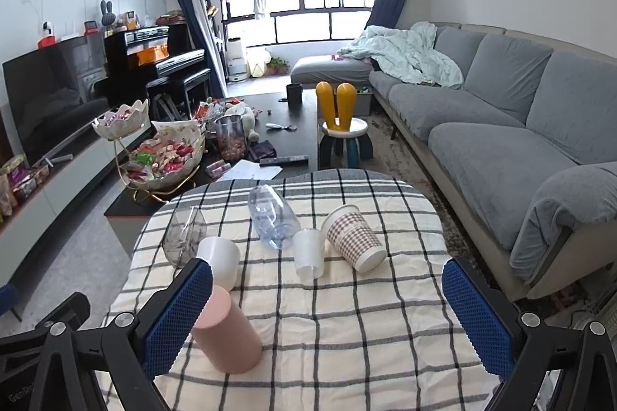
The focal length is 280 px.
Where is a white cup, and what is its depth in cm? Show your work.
Location: (309, 242)
Endpoints: (293, 255), (323, 255)
Apparent size = 323 - 293 = 30 px
True size ~ 4.3 cm
Distance = focal length * true size / apparent size = 280 * 4.3 / 30 = 40.1 cm
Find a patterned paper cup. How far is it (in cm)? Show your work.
Location: (346, 229)
Endpoints: (332, 211), (377, 265)
Apparent size = sqrt((377 - 332)**2 + (265 - 211)**2) = 70 px
True size ~ 10.5 cm
Distance = focal length * true size / apparent size = 280 * 10.5 / 70 = 42.0 cm
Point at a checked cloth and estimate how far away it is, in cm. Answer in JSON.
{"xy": [369, 364], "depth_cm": 27.7}
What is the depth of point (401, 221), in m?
0.49
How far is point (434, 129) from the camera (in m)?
1.16
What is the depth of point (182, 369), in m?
0.26
